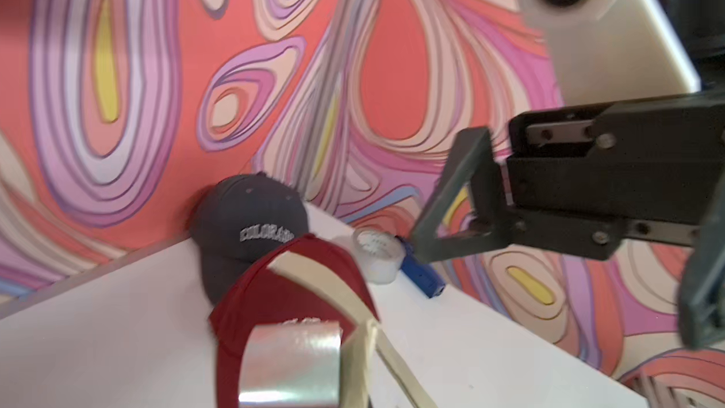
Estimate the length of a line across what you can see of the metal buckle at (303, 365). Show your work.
Real span ≈ 2.1 cm
Opposite edges: (241, 365), (339, 365)
Apparent span = 339 - 241 = 98 px
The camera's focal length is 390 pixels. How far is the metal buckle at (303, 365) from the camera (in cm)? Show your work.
Depth = focal length * real span / apparent span = 390 * 2.1 / 98 = 8.4 cm
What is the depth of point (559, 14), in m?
0.166
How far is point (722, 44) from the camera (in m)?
0.202
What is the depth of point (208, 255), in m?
0.563
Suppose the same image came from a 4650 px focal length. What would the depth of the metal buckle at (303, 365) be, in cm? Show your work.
Depth = focal length * real span / apparent span = 4650 * 2.1 / 98 = 99.6 cm
